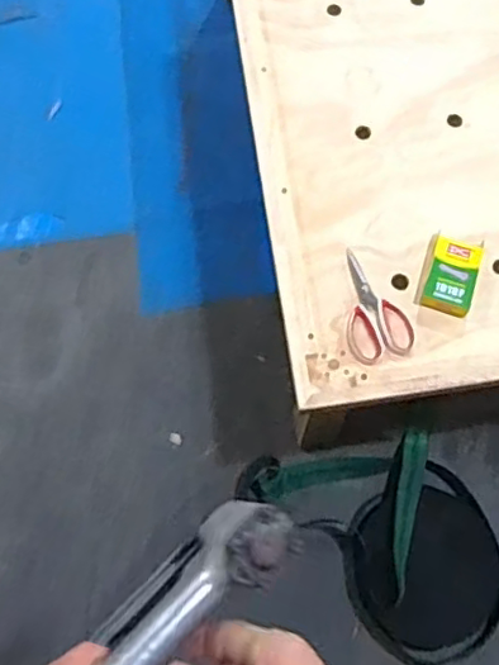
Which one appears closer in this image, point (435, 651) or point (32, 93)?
point (435, 651)

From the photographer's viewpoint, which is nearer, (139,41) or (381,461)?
(381,461)

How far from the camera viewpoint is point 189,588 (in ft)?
1.72

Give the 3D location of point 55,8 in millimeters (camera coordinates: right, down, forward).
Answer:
(-515, -855, 1824)

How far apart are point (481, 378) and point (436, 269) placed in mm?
181

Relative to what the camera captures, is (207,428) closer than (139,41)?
Yes

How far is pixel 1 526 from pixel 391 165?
984 millimetres

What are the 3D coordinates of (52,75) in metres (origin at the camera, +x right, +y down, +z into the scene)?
(-0.497, -0.648, 1.765)

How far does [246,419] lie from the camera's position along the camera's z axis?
1470 millimetres

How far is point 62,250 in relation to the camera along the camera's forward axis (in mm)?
1619

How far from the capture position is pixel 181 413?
145.9 cm

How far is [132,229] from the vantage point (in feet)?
5.36

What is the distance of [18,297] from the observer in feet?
5.07

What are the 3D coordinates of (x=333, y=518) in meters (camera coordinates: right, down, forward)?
(0.156, 0.334, 1.372)

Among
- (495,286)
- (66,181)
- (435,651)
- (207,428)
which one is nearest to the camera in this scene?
(495,286)

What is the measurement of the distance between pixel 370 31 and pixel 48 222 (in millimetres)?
835

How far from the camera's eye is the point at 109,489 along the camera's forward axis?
143.1 cm

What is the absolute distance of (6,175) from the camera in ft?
5.49

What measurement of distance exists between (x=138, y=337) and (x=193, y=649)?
3.268ft

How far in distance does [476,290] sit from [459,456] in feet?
1.33

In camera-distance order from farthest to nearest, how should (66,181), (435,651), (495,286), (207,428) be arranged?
(66,181)
(207,428)
(435,651)
(495,286)

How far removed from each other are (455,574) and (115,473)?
648 millimetres

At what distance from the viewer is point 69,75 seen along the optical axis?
176.7 centimetres
